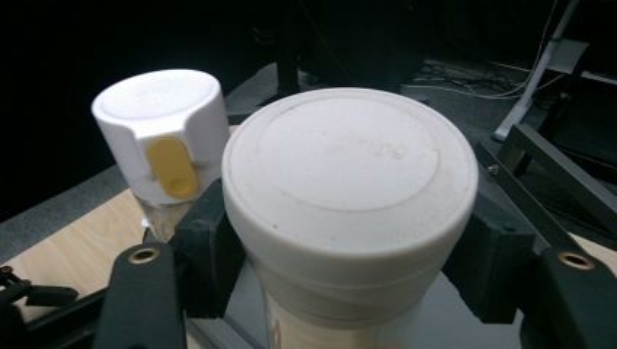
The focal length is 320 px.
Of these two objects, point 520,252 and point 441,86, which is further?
point 441,86

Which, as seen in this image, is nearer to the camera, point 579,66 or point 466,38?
point 579,66

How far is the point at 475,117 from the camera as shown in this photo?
1.794 metres

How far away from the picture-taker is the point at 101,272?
1.141 feet

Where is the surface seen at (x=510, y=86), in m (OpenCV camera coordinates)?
(1.290, -0.561, 2.007)

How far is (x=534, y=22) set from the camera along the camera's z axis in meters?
1.993

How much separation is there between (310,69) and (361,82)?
30.1 cm

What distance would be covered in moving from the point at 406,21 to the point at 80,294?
1741 millimetres

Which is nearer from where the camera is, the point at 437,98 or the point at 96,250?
the point at 96,250

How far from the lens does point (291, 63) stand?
1.571 m

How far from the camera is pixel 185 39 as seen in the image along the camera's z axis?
1.099m

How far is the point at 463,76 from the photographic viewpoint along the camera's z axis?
2159 millimetres

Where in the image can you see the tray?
[537, 156]

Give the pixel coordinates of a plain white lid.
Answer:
(349, 167)

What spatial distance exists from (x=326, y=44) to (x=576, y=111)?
44.35 inches

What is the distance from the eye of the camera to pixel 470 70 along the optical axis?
2226 mm

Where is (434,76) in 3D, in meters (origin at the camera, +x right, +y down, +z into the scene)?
(0.880, -0.683, 2.197)

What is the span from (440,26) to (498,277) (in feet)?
8.320

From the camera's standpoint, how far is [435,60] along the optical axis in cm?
238.1
